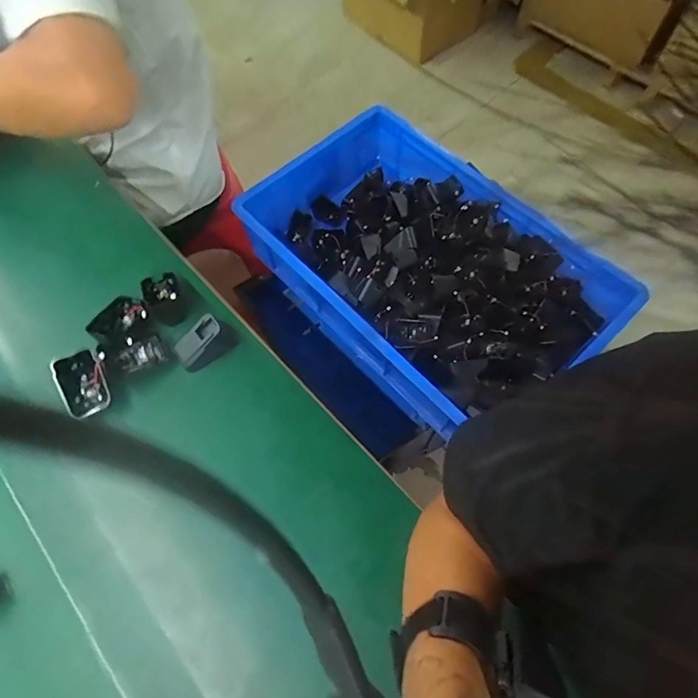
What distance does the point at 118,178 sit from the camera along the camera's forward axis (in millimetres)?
750

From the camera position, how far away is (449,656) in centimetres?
24.9

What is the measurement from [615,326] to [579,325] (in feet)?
0.193

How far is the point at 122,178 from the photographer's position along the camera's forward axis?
750 millimetres

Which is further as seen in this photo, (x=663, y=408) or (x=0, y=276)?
(x=0, y=276)

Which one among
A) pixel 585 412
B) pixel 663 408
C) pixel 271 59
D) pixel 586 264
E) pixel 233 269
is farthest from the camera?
pixel 271 59

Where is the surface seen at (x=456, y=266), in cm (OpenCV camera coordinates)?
(18.7, -14.4, 76.6)

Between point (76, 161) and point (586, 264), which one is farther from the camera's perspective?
point (586, 264)

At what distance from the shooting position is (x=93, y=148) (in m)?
0.729

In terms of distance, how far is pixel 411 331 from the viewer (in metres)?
0.710

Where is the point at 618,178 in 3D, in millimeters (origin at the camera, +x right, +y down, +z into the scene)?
(820, -520, 1338)

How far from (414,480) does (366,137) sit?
0.844 metres

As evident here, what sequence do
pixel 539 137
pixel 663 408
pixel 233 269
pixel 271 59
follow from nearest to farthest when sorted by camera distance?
pixel 663 408 → pixel 233 269 → pixel 539 137 → pixel 271 59

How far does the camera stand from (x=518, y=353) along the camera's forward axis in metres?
0.722

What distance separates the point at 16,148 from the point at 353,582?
732 mm

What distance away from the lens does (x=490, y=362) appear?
2.314ft

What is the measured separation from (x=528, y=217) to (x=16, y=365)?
2.892ft

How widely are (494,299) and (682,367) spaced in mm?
487

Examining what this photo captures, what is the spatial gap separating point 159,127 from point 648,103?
1831 millimetres

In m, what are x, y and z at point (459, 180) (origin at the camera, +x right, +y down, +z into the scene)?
(0.217, -0.330, 0.862)

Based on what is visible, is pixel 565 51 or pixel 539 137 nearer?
pixel 539 137

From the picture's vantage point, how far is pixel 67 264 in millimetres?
678

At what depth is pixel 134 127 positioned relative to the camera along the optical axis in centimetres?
69.9
